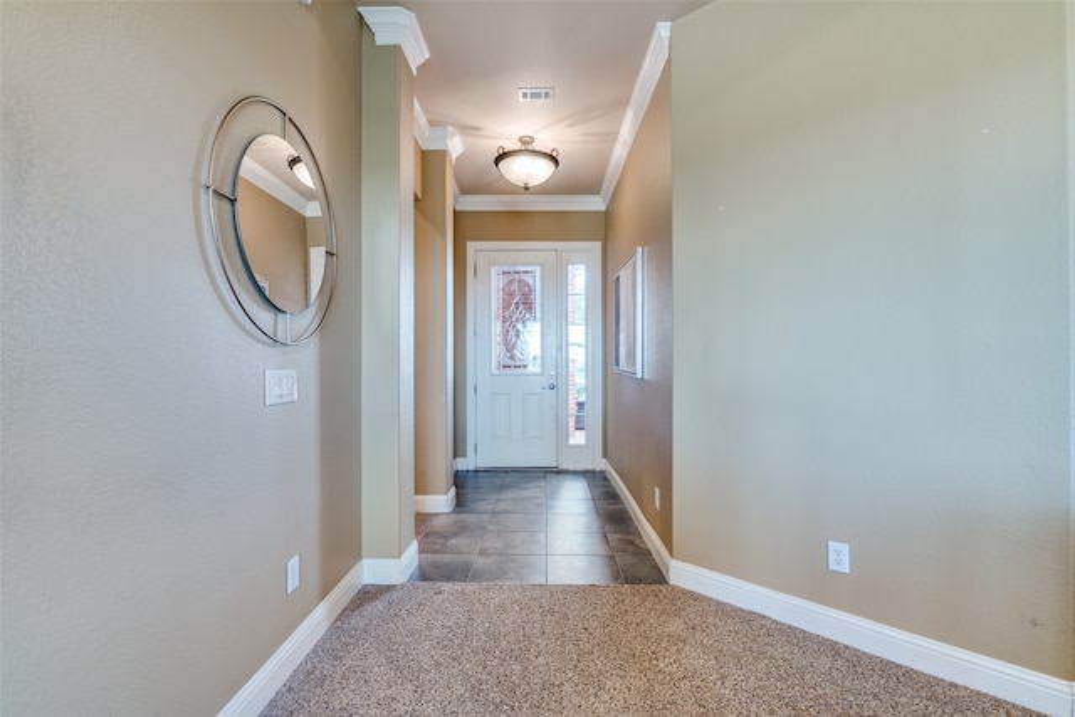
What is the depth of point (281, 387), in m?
1.608
